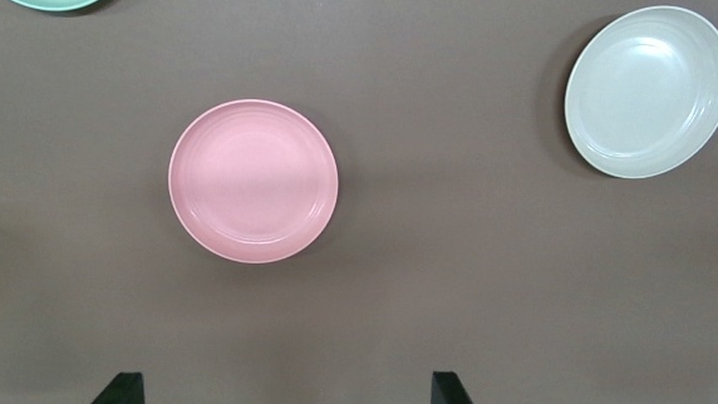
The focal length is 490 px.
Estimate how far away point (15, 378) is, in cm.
66.0
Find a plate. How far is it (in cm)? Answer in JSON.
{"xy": [640, 98], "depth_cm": 58.0}
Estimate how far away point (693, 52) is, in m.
0.564
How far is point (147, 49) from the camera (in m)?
0.551
